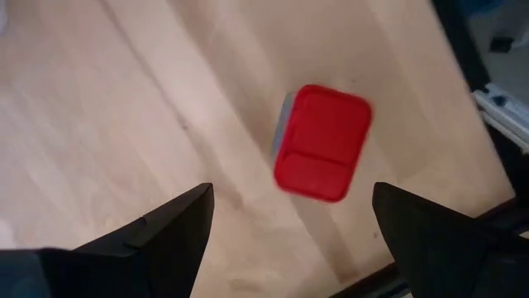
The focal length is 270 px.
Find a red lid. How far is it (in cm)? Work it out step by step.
Pixel: (329, 120)
Endpoints: (306, 195), (338, 92)
Apparent span = √((338 − 306)² + (195 − 92)²) = 108 px
Actual span ≈ 6.2 cm
Distance from the camera = focal length × actual span ÷ apparent span = 270 × 6.2 ÷ 108 = 15.5 cm
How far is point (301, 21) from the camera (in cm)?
21.8
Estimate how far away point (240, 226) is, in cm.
24.6
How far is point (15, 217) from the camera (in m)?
0.239
